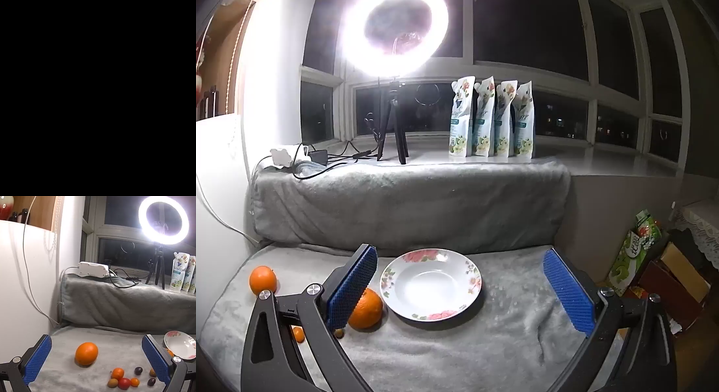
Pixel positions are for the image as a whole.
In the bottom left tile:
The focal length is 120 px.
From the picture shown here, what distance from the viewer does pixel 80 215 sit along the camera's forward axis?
0.574 metres

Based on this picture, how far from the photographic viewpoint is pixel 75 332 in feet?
1.435

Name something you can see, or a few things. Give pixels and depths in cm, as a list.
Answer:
- tripod (160, 260): 48.0 cm
- grey blanket (65, 390): 20.0 cm
- white power strip (93, 269): 45.6 cm
- small orange fruit (135, 382): 22.2 cm
- tangerine (118, 374): 24.2 cm
- large orange (86, 354): 28.3 cm

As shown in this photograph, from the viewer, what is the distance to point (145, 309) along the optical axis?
41.7 cm

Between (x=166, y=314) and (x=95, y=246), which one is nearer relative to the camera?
(x=166, y=314)

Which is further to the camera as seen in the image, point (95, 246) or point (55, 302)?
point (95, 246)

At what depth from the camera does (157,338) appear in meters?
0.422

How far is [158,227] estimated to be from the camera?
0.433m

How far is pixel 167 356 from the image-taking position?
0.066 m

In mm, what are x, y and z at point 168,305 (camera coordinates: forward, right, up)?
(400, 287, -40)

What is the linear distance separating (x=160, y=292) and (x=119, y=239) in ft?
2.908

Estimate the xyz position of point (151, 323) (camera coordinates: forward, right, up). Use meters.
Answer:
(0.429, 0.224, -0.118)

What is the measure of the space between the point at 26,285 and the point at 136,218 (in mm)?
1189

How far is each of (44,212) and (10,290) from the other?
1.136ft

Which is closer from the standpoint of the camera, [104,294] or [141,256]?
[104,294]

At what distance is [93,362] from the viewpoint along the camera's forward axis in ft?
0.998

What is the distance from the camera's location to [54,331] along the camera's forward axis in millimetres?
425

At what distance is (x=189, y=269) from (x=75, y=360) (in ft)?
2.458
